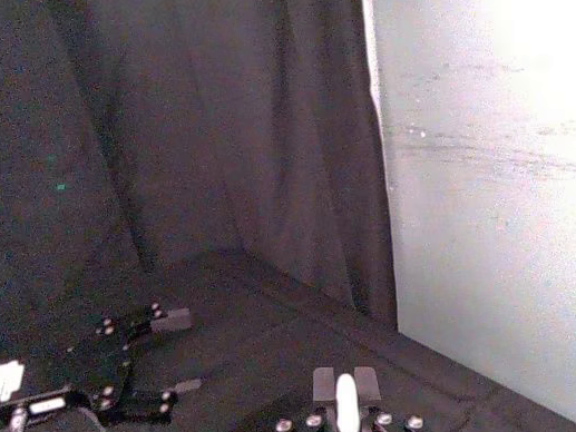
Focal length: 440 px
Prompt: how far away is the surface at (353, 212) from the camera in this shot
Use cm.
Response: 88.6

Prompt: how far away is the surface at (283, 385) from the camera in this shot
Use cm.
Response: 48.6

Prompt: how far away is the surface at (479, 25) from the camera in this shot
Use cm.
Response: 63.5

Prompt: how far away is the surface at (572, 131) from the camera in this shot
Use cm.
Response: 57.2

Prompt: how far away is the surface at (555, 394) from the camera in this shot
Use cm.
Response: 70.9

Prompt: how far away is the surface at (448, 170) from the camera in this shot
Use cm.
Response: 75.8

